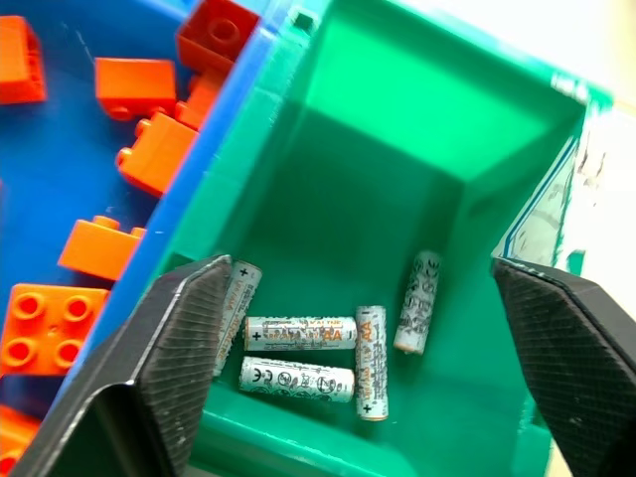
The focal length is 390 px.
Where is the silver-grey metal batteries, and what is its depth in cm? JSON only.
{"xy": [300, 333], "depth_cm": 16.8}
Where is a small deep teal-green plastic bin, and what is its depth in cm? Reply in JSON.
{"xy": [417, 128], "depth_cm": 19.1}
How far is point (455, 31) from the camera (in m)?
0.140
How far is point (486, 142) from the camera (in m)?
0.182
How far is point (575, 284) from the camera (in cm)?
7.3
